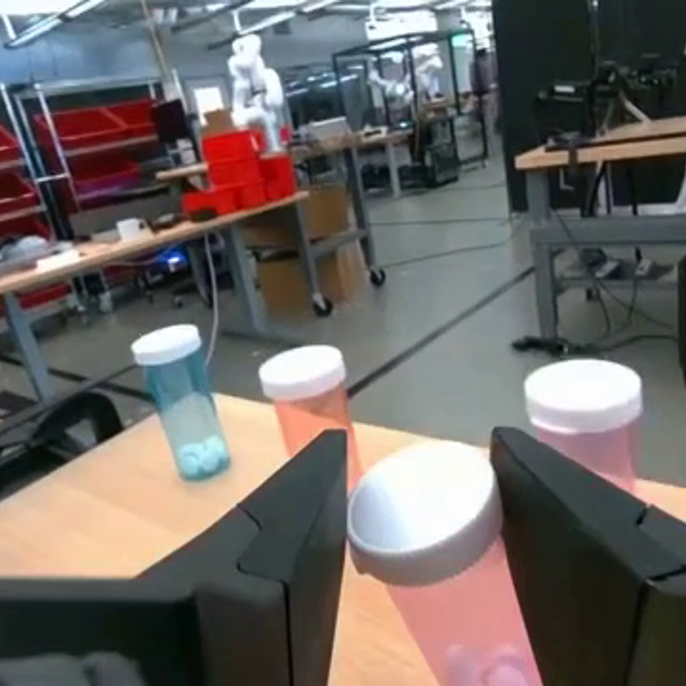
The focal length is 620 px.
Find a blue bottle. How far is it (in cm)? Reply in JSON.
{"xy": [170, 359], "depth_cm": 24.2}
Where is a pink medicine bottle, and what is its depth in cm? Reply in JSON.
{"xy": [302, 374], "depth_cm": 19.0}
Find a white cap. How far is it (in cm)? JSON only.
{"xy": [423, 517], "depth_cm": 9.7}
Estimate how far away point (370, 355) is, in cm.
299.7
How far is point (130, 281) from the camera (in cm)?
489.0
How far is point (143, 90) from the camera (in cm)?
503.2
